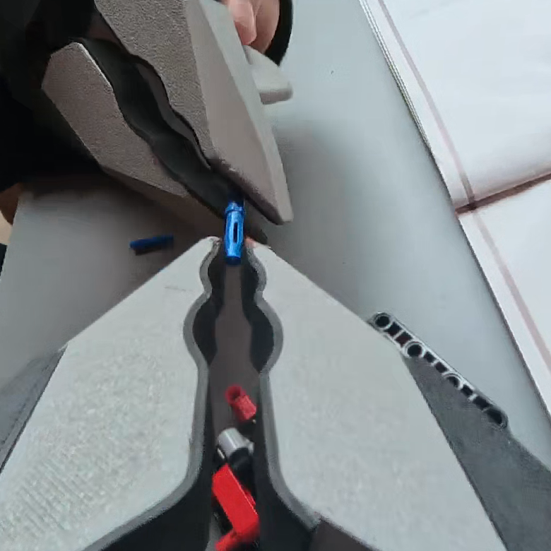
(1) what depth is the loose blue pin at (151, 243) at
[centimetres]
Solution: 27.8 cm.
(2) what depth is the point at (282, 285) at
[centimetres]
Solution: 11.5 cm.
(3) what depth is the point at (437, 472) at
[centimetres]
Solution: 7.6 cm.
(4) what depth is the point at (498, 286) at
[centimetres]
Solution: 19.0 cm.
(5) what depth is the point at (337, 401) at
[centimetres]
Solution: 8.7 cm.
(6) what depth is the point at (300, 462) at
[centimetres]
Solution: 7.6 cm.
